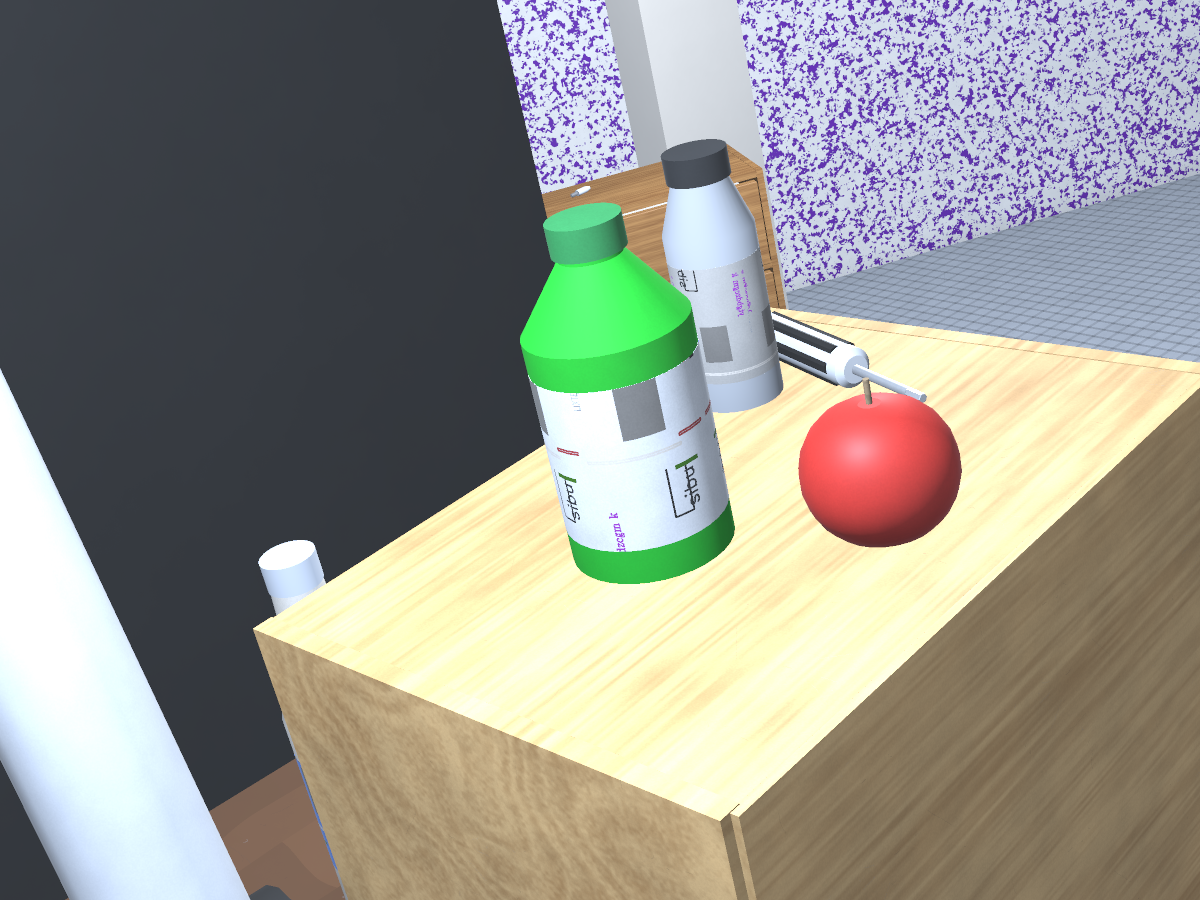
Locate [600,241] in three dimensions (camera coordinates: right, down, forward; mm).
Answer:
(0, -77, 602)

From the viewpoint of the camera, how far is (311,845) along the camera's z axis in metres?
1.008

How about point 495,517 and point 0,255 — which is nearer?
point 495,517

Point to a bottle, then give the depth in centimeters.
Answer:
(720,275), 73.7 centimeters

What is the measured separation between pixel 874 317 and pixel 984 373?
2684 mm

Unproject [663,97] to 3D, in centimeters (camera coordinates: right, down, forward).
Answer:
(10.1, -56.3, 261.0)

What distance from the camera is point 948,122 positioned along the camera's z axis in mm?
3560

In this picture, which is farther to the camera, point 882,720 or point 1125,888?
point 1125,888

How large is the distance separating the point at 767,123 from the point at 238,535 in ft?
7.992

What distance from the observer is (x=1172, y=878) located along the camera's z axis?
757 mm

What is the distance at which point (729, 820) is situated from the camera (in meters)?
0.506

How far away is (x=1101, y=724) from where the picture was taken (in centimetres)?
67.7

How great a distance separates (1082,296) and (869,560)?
9.199 feet

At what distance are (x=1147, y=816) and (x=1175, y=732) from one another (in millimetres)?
40

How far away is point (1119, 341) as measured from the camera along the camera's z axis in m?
3.048

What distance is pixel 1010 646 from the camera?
24.03 inches

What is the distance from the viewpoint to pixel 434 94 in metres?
1.264

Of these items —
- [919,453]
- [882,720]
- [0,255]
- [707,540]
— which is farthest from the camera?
[0,255]
